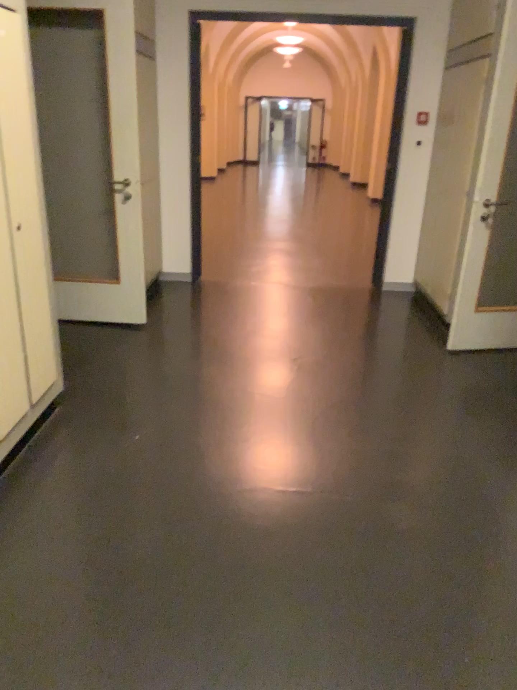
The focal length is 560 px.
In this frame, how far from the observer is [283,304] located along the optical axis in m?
4.63

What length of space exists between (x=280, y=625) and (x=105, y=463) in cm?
110

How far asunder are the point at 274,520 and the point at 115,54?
2943 millimetres

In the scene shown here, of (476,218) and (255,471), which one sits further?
(476,218)

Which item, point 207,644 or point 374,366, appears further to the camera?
point 374,366

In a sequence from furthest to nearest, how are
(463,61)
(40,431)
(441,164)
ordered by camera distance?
(441,164)
(463,61)
(40,431)

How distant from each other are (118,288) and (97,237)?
397 millimetres

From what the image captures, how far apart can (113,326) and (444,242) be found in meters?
2.53

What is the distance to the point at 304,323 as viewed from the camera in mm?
4258

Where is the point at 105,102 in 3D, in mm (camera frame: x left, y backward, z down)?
(976, -3609, -1503)

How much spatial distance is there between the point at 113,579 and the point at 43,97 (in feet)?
10.3

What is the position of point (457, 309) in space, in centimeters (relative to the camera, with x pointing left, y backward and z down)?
(-132, -372, -18)

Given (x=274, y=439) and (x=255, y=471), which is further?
(x=274, y=439)

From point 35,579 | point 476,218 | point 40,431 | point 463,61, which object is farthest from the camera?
point 463,61

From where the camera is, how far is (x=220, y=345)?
150 inches

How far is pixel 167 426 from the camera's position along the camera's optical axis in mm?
2803

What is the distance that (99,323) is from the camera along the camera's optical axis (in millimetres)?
4066

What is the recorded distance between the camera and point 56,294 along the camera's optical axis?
4.05 m

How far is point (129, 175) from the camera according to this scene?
376 cm

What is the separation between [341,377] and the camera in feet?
11.2

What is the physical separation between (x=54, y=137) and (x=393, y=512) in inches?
126

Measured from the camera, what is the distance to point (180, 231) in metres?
4.93

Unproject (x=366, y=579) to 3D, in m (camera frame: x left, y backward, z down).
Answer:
(-0.36, -1.88, 0.81)
